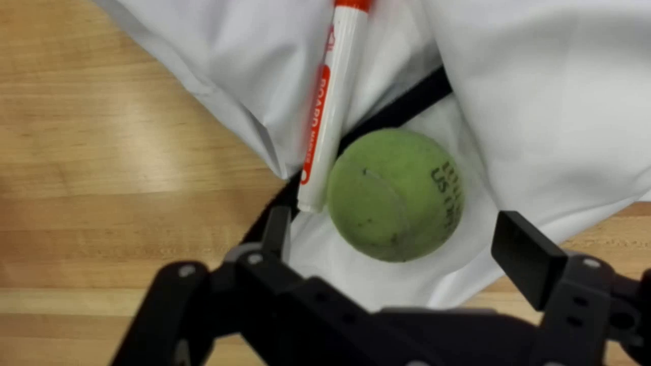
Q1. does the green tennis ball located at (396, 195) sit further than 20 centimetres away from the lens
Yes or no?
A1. No.

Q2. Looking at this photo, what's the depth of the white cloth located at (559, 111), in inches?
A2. 6.3 inches.

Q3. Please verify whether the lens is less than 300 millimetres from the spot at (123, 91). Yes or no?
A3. Yes.

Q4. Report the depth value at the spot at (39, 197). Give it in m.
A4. 0.245 metres.

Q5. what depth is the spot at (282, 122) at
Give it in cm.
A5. 18.0 centimetres.

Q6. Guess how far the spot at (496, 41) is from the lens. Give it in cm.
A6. 15.6 centimetres.

